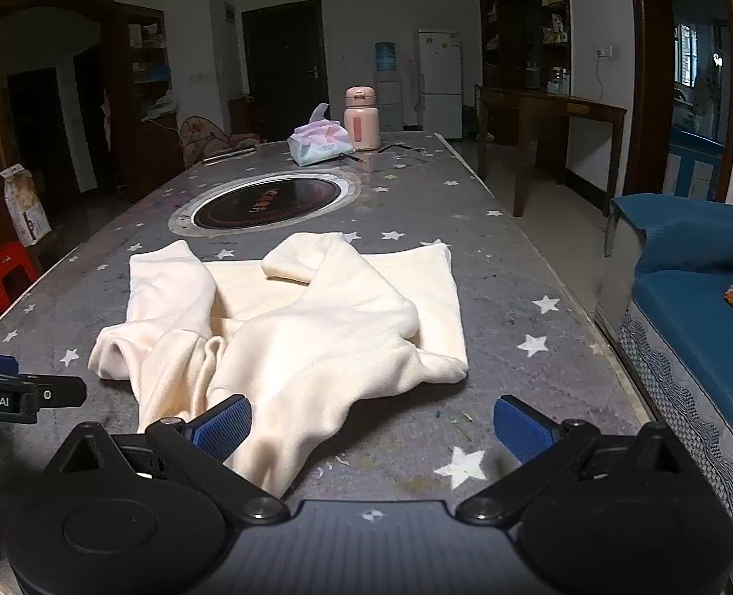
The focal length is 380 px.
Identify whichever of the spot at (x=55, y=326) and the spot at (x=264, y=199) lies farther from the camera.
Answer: the spot at (x=264, y=199)
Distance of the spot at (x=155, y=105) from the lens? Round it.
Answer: 3.2 m
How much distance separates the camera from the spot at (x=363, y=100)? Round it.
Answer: 0.8 m
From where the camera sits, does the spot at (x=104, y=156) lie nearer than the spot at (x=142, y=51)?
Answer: nope
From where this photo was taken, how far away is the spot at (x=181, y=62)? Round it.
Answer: 3.3 m
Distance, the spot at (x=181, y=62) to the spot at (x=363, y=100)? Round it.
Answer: 4.0 m
